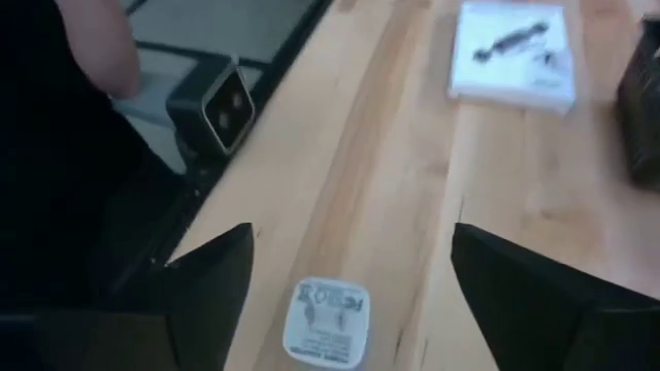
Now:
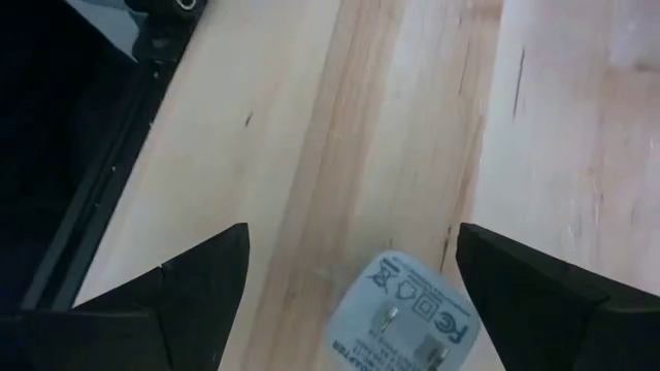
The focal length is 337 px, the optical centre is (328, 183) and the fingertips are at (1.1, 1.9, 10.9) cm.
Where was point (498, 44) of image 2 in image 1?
[445, 192]
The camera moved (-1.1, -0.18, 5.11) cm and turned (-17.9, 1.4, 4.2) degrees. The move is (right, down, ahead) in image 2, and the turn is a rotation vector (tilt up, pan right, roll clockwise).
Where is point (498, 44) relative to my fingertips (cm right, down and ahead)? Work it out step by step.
In image 1: (445, 192)
Lens distortion: small
Corrected for the turn = (445, 192) rotated by (17.9, -1.4, -4.2) degrees = (437, 76)
Shift in x = 437 - 498 = -61 px
Pixels from centre = 437 - 328 = 109 px
Depth = (focal length * move right - pixels from centre * move ahead) / shift = (337 * (-1.1) - 109 * 5.11) / (-61) = (-370.7 - 556.99) / (-61) = -927.69 / (-61) = 15.2 cm
Right of the camera = (x - centre x) * depth / focal length = (498 - 328) * 15.2 / 337 = 7.7 cm
Down from the camera = (y - centre y) * depth / focal length = (44 - 183) * 15.2 / 337 = -6.3 cm
From the fingertips = (right, down, depth) - fingertips = (7.7, -6.3, 15.2) - (1.1, 1.9, 10.9) = (6.6, -8.2, 4.3) cm
Between the fingers? no
